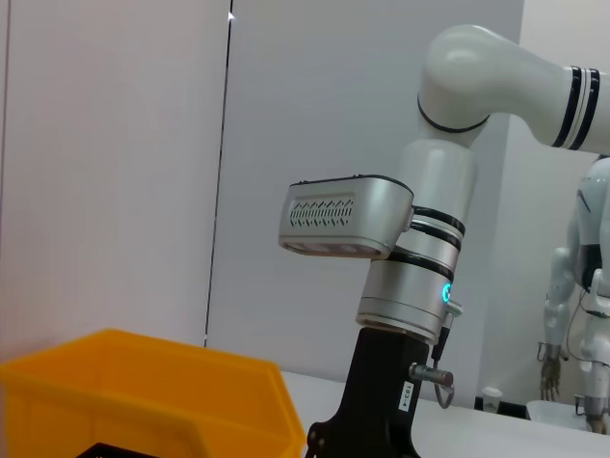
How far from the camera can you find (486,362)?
2.57 meters

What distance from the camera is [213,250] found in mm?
879

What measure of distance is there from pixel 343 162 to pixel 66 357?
454 mm

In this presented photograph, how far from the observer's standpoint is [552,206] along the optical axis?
2460 millimetres

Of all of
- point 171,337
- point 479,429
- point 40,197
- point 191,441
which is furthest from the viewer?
point 171,337

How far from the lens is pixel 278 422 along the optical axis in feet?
1.68

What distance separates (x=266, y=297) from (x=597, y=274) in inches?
50.74

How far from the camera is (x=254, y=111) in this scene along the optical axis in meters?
0.85

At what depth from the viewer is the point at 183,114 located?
0.76 meters

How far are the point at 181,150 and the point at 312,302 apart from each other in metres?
0.28

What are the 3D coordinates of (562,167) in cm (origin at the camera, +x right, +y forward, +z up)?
(105.3, 244.3, 25.3)

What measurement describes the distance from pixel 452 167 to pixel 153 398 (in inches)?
13.53

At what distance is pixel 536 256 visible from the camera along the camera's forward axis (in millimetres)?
2487

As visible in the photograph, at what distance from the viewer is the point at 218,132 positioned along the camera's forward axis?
0.86 metres

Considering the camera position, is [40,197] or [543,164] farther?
[543,164]

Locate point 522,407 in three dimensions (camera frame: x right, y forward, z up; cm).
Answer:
(93.8, 256.6, -77.0)

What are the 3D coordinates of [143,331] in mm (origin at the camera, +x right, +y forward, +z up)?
(-199, 723, -126)

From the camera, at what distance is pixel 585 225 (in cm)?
197.8

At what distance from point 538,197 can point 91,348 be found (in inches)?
89.16

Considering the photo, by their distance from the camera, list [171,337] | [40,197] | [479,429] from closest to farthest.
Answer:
[40,197]
[479,429]
[171,337]

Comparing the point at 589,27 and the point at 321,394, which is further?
the point at 589,27

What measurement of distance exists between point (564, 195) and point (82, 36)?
227.4 centimetres
